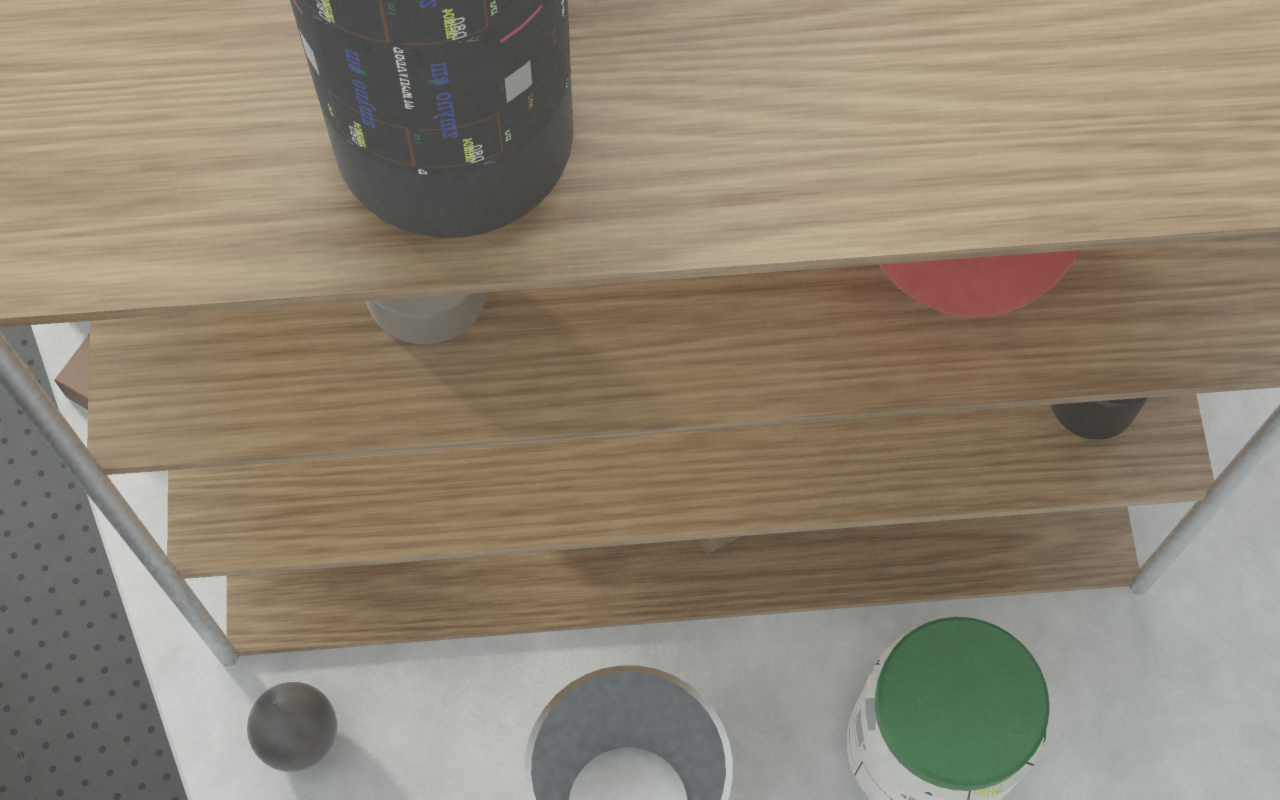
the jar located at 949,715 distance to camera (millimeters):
839
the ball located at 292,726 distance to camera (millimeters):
898
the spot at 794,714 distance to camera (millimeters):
944
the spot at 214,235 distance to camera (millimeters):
589
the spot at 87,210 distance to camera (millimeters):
592
